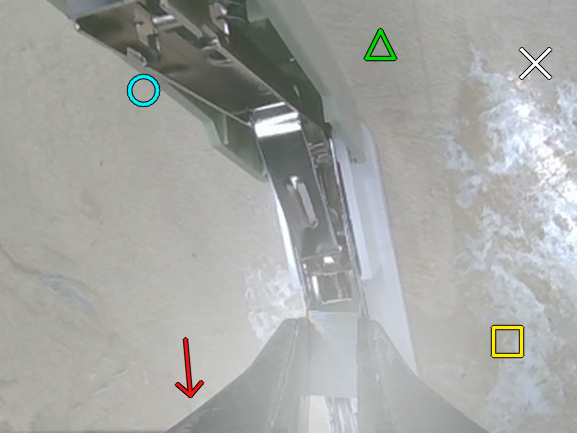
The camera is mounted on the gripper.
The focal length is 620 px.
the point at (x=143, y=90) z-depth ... 0.193 meters
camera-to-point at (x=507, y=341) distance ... 0.175 meters
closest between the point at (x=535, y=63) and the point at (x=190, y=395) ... The point at (x=535, y=63)
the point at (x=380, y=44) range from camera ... 0.173 meters
